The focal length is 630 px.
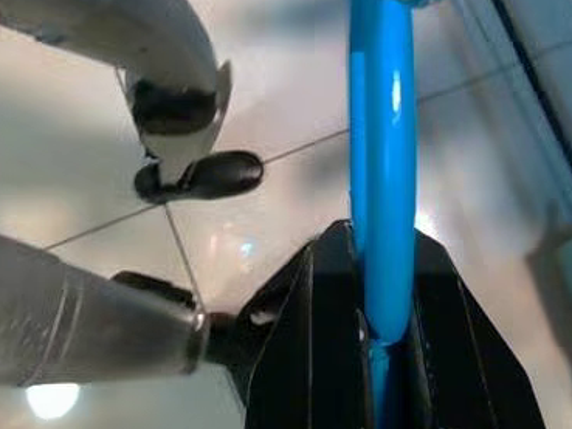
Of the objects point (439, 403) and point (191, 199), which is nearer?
point (439, 403)

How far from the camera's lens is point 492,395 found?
70mm

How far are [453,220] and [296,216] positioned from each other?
222 mm

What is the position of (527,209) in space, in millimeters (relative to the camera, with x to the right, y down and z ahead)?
(345, -7, 880)

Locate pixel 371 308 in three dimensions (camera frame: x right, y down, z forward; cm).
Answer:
(1.0, 1.1, 7.6)

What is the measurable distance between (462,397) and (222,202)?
0.831 meters

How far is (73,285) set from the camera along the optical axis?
0.424 metres

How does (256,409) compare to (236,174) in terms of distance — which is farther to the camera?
(236,174)

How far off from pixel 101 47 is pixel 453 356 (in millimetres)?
468

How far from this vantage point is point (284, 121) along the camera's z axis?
2.970ft

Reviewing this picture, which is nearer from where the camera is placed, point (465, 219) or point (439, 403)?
point (439, 403)

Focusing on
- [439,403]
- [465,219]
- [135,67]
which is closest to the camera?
[439,403]

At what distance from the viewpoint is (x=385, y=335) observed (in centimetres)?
7.6

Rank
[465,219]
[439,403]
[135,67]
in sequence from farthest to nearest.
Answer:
1. [465,219]
2. [135,67]
3. [439,403]

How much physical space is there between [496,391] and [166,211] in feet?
2.792

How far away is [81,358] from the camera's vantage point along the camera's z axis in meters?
0.434

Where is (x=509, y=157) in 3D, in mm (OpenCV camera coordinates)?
(323, -83, 889)

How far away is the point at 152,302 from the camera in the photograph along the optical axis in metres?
0.548

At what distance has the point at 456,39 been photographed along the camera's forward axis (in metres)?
0.912

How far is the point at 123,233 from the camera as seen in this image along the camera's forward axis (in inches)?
35.29

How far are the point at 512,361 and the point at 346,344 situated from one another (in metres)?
0.020

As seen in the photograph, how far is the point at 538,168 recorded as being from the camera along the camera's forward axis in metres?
0.886

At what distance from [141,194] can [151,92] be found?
0.338m
